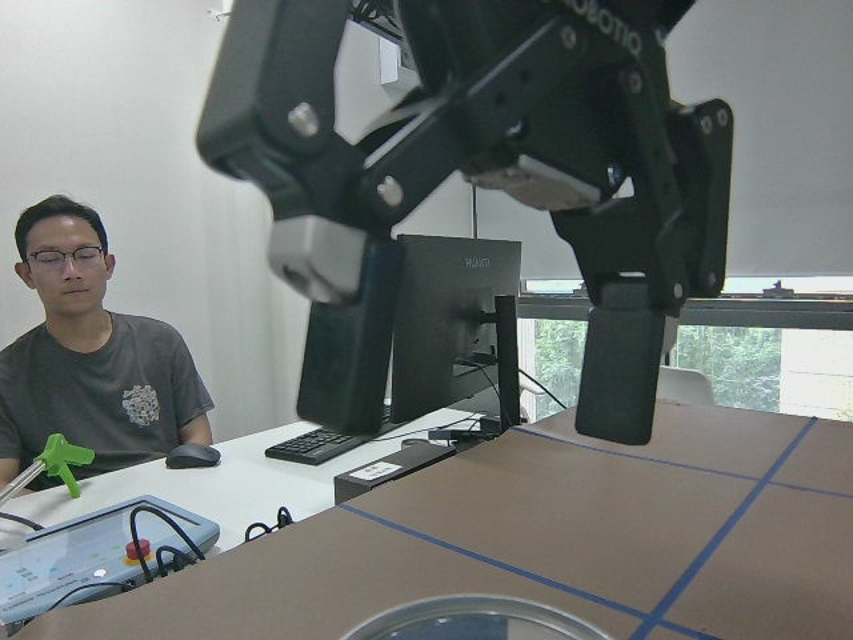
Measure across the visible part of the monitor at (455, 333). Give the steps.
True size ≈ 31.7 cm
Opposite edges: (454, 403), (457, 237)
Size in pixels = √((457 − 454)² + (403 − 237)²) = 166 px
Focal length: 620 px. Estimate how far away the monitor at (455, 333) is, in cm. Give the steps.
Distance from the camera = focal length × true size / size in pixels = 620 × 31.7 / 166 = 118.4 cm
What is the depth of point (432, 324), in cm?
110.0
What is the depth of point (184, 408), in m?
1.55
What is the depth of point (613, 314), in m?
0.21
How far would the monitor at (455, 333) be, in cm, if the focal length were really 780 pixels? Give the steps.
Distance from the camera = focal length × true size / size in pixels = 780 × 31.7 / 166 = 149.0 cm
